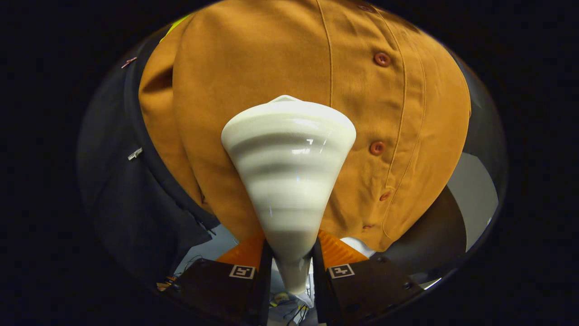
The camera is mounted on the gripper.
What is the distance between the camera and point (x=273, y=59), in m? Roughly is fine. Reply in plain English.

The distance from the camera to point (x=273, y=59) comes out to 0.07 m.

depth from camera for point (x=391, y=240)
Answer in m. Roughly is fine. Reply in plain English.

Looking through the camera, point (x=391, y=240) is about 0.22 m away.

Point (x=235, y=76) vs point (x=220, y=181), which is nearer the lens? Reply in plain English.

Comparing point (x=235, y=76) and point (x=220, y=181), the smaller distance from the camera belongs to point (x=235, y=76).

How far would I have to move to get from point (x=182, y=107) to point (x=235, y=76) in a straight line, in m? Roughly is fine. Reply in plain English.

From point (x=182, y=107) to point (x=235, y=76) it is 0.05 m.

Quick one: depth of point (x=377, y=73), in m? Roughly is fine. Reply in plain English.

Point (x=377, y=73) lies at roughly 0.07 m from the camera.

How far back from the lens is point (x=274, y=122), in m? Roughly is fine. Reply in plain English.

The estimated depth of point (x=274, y=122) from the camera is 0.09 m.

